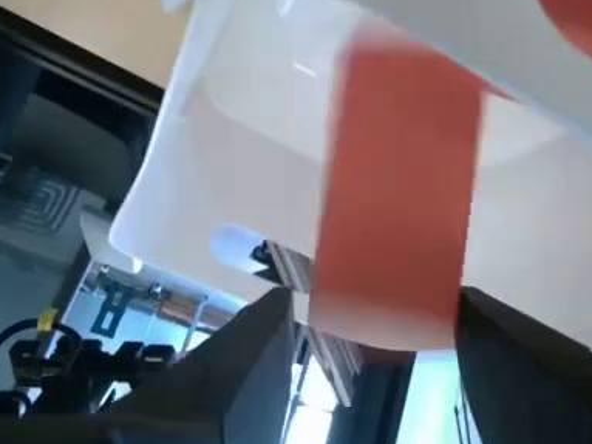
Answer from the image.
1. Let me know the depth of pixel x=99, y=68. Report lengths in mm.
The camera sees pixel x=99, y=68 at a depth of 240mm.
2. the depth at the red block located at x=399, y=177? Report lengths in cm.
The red block located at x=399, y=177 appears at a camera distance of 9.8cm.
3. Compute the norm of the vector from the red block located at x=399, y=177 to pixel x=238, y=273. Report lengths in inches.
Measured in 3D, the distance from the red block located at x=399, y=177 to pixel x=238, y=273 is 5.7in.
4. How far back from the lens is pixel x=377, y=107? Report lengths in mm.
Pixel x=377, y=107 appears at a camera distance of 98mm.
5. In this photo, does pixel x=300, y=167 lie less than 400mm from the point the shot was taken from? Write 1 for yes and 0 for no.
1
